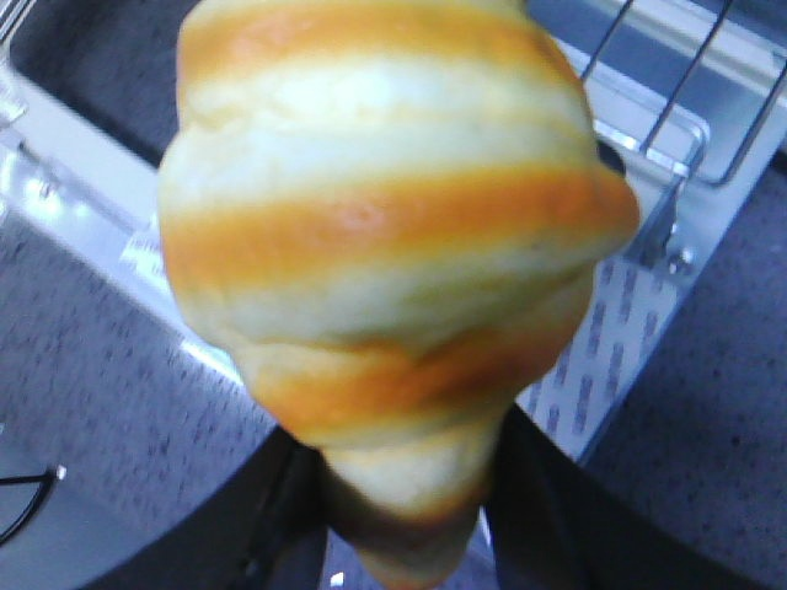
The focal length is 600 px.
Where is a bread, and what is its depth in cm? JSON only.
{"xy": [391, 205], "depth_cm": 6.8}
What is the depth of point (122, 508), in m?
0.24
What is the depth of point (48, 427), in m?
0.24
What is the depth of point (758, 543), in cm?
21.0
